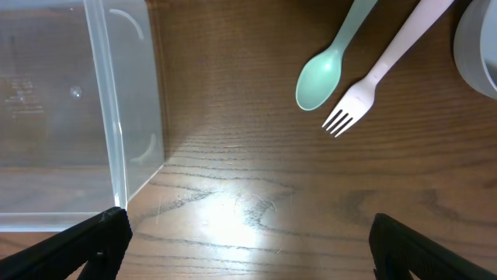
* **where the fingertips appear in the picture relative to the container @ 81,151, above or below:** below
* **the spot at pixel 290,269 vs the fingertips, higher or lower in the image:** lower
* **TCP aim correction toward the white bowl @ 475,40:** right by 16.9 cm / up by 6.1 cm
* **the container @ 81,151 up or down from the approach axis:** down
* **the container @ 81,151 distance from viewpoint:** 26.3 cm
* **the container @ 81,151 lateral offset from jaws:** left by 17.4 cm
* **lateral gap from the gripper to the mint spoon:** right by 6.5 cm
